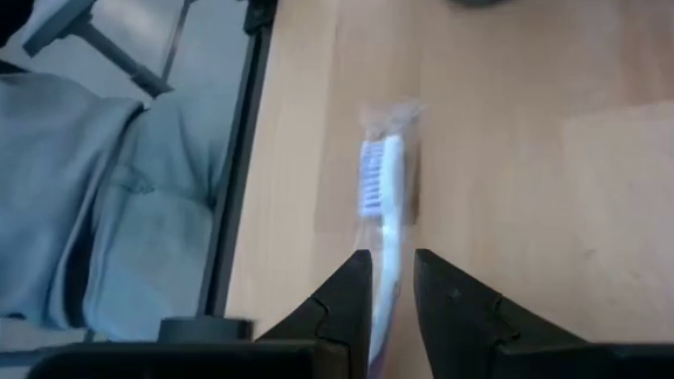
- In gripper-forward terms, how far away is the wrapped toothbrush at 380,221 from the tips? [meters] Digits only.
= 0.04
